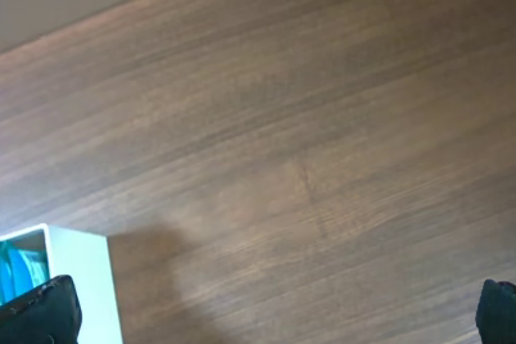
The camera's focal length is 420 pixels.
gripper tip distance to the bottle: 31.6 cm
